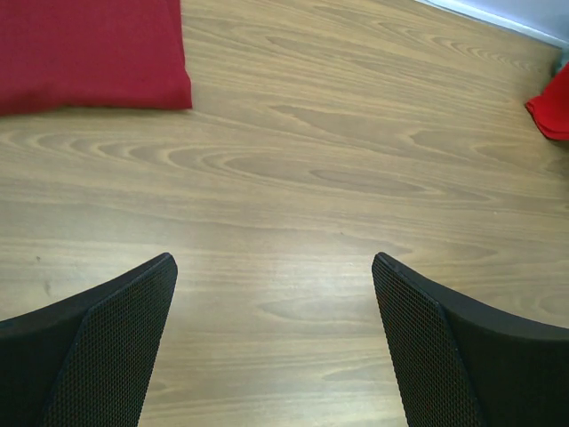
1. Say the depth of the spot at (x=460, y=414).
7.6 cm
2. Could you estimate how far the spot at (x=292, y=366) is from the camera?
33.3 cm
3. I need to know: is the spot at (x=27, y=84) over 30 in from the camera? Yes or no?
no
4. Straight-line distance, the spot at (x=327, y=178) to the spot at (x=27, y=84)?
29.9 cm
